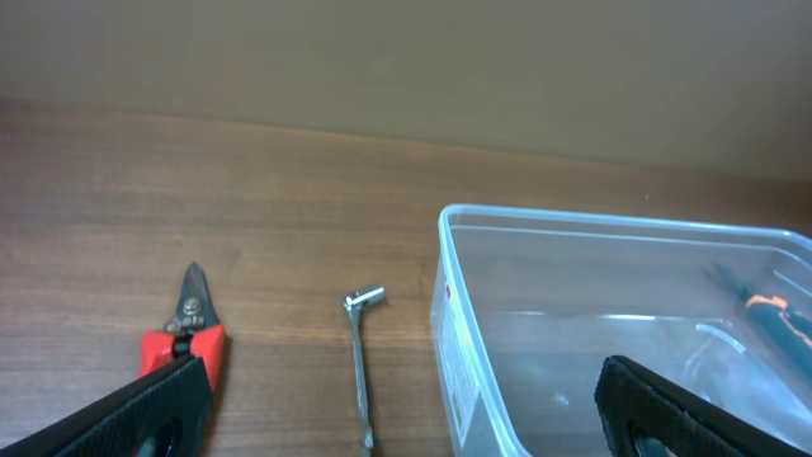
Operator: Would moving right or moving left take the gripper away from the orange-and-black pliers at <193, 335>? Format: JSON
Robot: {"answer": "right"}
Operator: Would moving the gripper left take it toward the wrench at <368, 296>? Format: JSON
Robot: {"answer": true}
